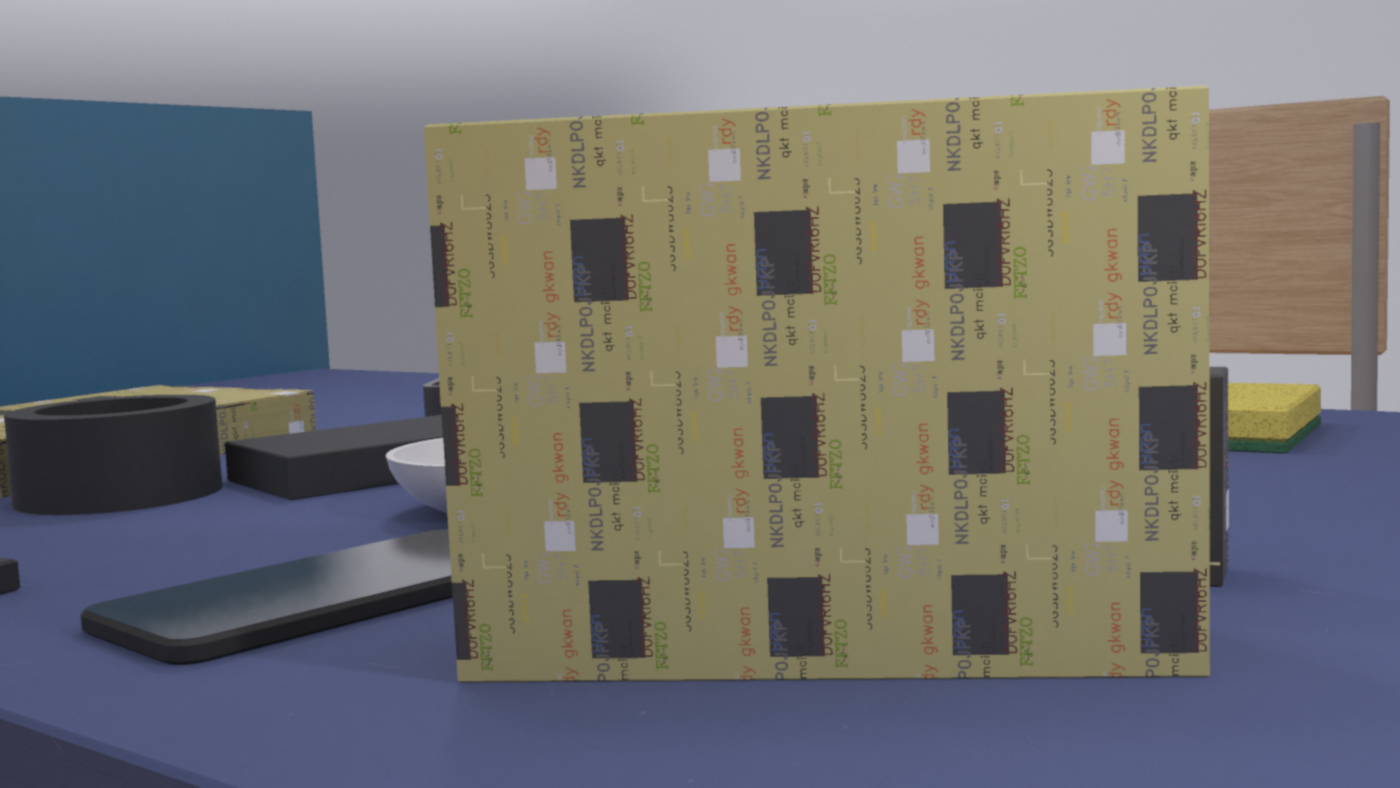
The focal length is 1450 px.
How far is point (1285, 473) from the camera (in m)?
0.697
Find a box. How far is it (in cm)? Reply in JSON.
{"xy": [828, 390], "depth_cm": 40.0}
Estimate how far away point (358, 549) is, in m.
0.572
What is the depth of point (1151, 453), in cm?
39.3
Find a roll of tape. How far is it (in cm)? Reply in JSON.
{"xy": [113, 454], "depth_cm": 72.0}
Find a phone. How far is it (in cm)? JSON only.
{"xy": [277, 601], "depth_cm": 49.4}
